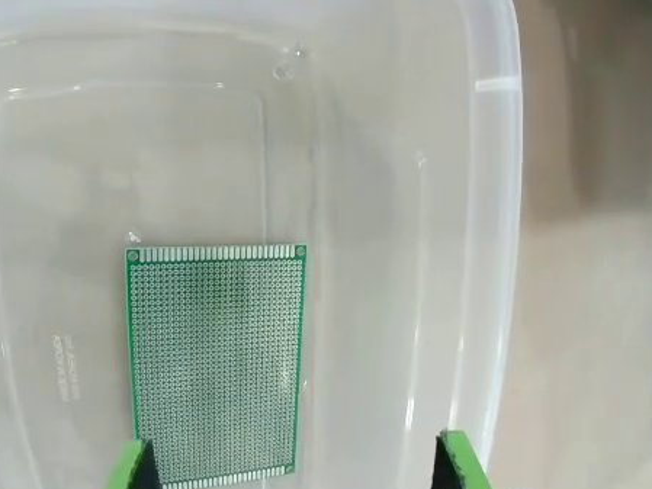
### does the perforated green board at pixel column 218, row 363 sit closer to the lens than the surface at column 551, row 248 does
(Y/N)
Y.

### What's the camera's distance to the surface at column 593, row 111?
Looks like 31.3cm.

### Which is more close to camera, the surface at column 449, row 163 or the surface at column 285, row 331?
The closer one is the surface at column 449, row 163.

